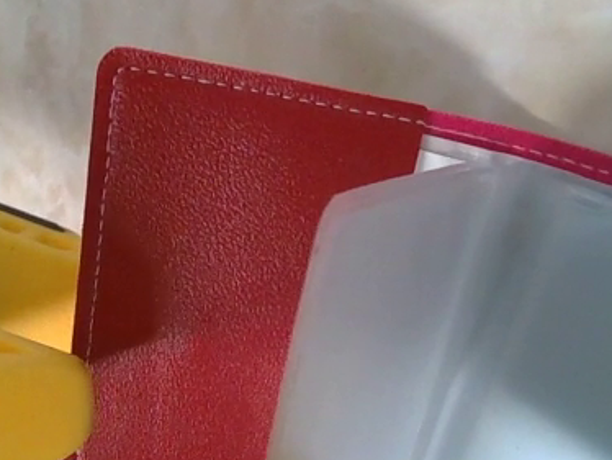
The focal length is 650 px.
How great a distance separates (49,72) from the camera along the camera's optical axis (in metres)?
0.250

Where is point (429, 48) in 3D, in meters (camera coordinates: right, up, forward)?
(0.024, 0.036, 0.132)

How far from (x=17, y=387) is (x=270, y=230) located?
5.0 cm

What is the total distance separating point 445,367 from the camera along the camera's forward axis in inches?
4.81

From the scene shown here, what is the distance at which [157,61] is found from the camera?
0.112 meters

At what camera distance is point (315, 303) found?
87 mm

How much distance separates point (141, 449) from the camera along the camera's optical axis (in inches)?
4.95

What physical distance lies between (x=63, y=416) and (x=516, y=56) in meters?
0.100

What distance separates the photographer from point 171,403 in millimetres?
124

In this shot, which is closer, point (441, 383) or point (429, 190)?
point (429, 190)

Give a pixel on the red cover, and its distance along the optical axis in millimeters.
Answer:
(193, 277), 119 millimeters

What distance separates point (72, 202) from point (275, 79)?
0.157 meters

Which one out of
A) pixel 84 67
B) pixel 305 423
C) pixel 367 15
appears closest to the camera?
pixel 305 423

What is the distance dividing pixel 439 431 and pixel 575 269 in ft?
0.135

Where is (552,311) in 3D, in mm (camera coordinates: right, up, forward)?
(42, -14, 112)

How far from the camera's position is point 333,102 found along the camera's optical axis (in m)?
0.114

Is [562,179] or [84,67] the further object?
[84,67]

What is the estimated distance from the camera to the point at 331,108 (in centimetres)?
11.5
